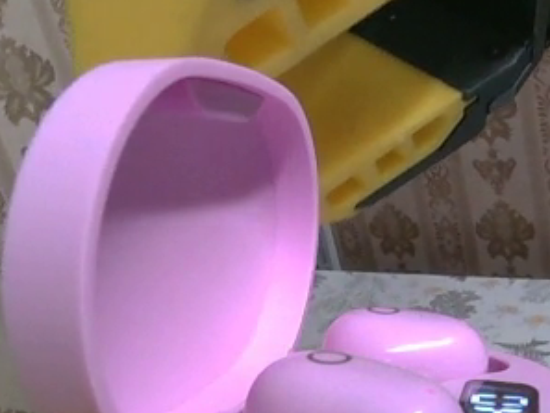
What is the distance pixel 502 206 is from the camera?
0.75 metres

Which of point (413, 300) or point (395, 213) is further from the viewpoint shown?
point (395, 213)

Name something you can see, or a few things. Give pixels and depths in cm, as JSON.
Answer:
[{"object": "hinged lid", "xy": [145, 275], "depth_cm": 8.4}]

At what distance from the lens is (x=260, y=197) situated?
10.3 centimetres

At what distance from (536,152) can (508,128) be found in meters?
0.04

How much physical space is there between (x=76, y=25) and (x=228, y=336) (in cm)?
5.3

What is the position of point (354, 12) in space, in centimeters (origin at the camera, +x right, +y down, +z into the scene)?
(1.2, -3.0, 11.2)

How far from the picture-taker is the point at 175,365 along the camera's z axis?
0.284 feet

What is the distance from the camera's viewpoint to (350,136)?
0.531ft

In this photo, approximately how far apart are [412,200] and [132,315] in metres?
0.76

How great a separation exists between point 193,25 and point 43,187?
0.05 meters

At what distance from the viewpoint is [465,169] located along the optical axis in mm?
761

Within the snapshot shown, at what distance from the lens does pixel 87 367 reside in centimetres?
6.2

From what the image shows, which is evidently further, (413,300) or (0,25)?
(413,300)

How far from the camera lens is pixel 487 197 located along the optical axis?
75.8 centimetres

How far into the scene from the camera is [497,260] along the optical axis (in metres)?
0.78

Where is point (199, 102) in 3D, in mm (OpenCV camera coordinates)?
(-8, -12, 84)

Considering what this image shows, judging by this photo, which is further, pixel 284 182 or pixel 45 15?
pixel 45 15
